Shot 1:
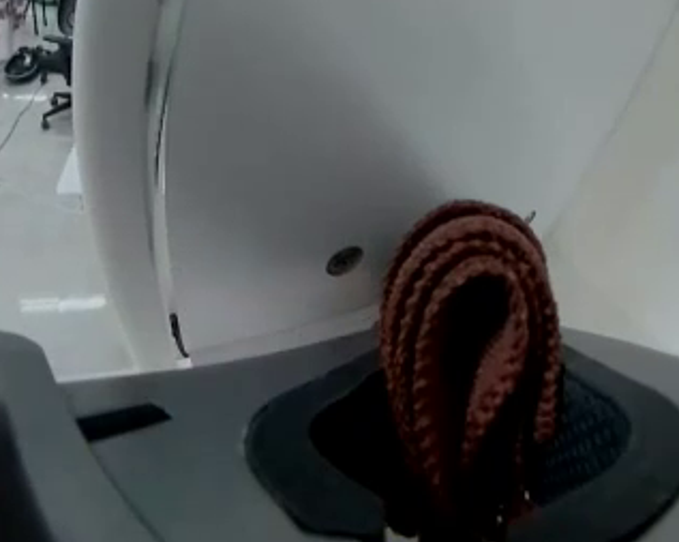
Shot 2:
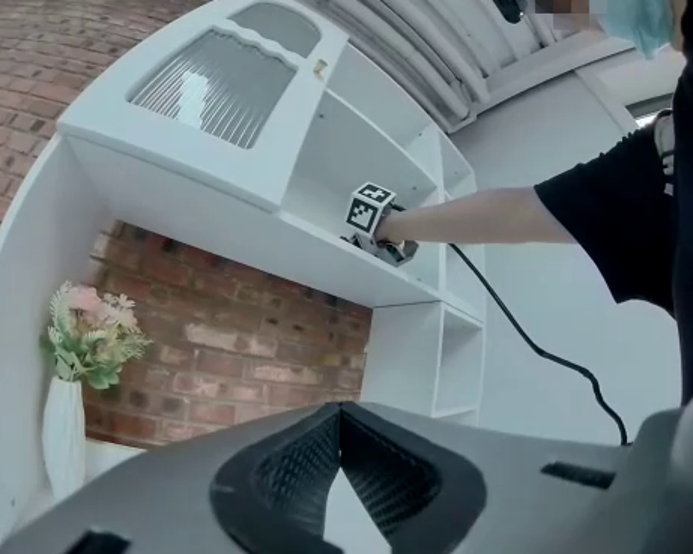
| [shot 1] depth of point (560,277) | 22.6 centimetres |
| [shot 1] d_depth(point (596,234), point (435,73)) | 11.0 centimetres |
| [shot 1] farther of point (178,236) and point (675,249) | point (675,249) |
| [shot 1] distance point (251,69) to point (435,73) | 5.1 centimetres |
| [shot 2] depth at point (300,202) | 59.3 centimetres |
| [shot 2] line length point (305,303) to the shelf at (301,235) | 34.7 centimetres |
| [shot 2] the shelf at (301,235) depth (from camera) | 32.2 centimetres |
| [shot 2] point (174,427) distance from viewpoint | 37.0 centimetres |
